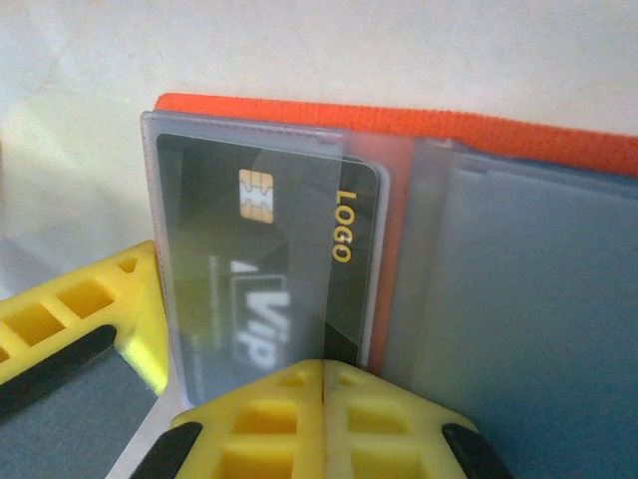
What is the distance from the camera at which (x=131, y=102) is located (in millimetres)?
108

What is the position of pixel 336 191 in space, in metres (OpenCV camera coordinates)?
(0.004, -0.009, 0.076)

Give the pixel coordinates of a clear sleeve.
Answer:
(160, 200)

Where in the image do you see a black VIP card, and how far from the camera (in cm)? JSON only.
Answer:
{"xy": [264, 270], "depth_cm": 9.3}

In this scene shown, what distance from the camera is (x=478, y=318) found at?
7.0 cm

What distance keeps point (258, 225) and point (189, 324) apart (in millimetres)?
41

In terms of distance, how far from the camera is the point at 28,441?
0.074 metres

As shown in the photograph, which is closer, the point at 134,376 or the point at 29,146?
the point at 134,376

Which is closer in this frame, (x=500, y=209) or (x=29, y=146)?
(x=500, y=209)

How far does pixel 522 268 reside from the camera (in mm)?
63

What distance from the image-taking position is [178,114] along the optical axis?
89mm

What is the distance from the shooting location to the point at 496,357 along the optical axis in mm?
70

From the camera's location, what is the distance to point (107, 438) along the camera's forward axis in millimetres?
96

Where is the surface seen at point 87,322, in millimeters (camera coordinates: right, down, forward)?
(-51, 18, 85)

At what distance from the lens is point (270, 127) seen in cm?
7.9

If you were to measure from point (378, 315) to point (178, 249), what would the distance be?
0.054 meters

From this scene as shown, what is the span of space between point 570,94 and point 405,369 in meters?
0.058

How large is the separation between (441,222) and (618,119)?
0.096ft

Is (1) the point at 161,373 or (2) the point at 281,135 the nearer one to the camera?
(2) the point at 281,135
